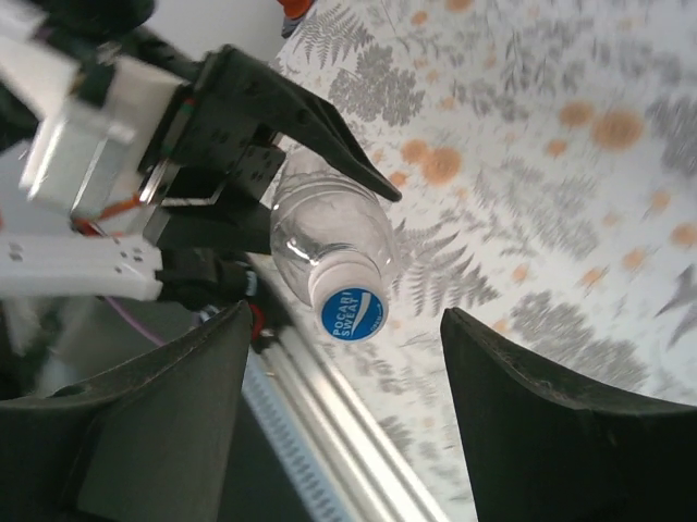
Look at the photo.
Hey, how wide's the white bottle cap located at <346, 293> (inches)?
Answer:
1.1 inches
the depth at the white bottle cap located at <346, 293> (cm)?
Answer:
16.3 centimetres
